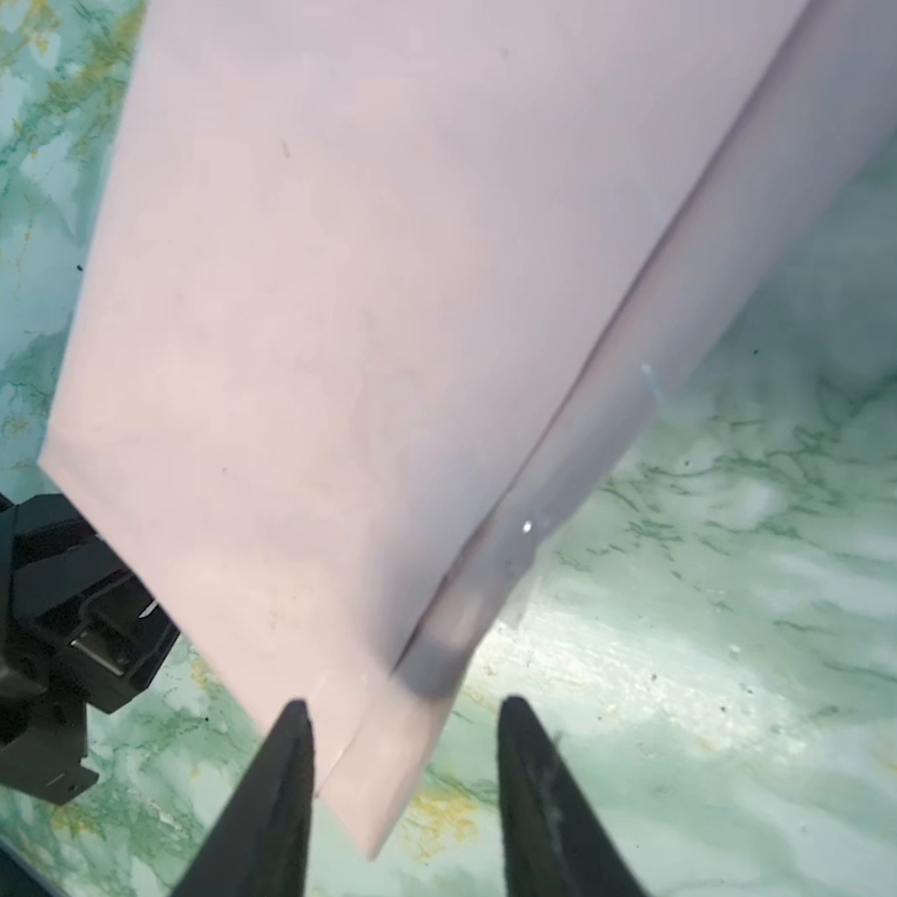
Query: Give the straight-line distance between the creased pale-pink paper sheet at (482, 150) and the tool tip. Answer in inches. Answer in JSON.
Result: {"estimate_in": 3.6}
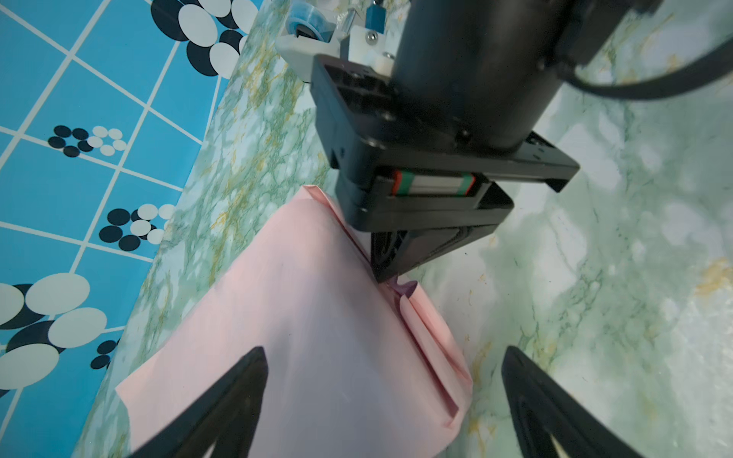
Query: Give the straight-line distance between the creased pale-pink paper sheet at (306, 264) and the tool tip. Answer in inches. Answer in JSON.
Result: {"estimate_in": 3.1}
